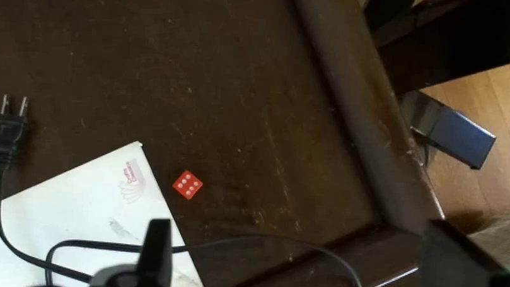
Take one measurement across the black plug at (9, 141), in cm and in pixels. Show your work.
Actual size ≈ 4.7 cm
Edge pixels: (9, 102), (9, 168)
Apparent size = 168 − 102 = 66 px
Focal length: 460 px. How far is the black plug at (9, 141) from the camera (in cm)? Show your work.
Depth = focal length × actual size / apparent size = 460 × 4.7 / 66 = 32.8 cm
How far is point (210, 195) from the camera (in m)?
0.330
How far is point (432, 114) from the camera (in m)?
0.909
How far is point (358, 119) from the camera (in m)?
0.324
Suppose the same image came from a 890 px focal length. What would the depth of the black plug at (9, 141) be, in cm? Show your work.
Depth = focal length × actual size / apparent size = 890 × 4.7 / 66 = 63.4 cm
